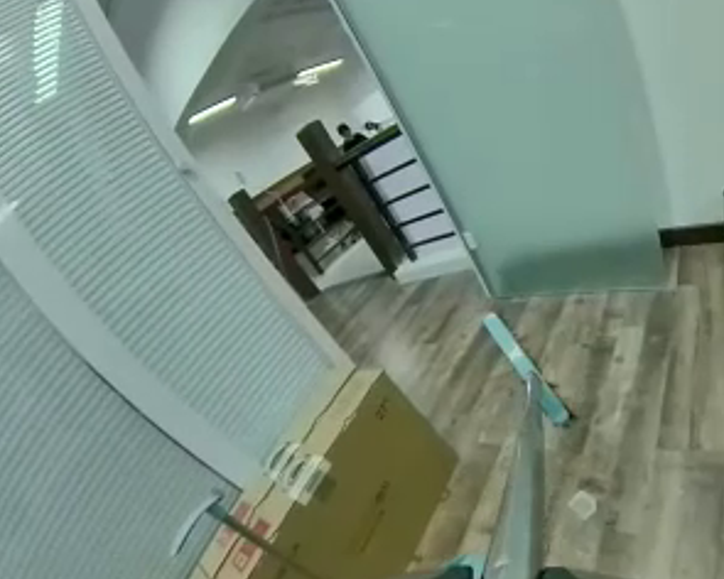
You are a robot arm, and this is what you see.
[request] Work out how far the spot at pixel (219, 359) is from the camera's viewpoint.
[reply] From where the picture was taken, the spot at pixel (219, 359) is about 1046mm away.
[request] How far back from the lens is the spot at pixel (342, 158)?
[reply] The z-distance from the camera to the spot at pixel (342, 158) is 2653mm.
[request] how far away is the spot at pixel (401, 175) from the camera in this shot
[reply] The distance between the lens and the spot at pixel (401, 175) is 2498mm.
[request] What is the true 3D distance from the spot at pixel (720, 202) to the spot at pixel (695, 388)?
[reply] The distance from the spot at pixel (720, 202) to the spot at pixel (695, 388) is 932mm.
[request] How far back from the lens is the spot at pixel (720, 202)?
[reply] The spot at pixel (720, 202) has a depth from the camera of 1089mm.
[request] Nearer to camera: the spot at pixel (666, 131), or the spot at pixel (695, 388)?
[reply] The nearer to the camera, of the spot at pixel (666, 131) and the spot at pixel (695, 388), is the spot at pixel (695, 388).
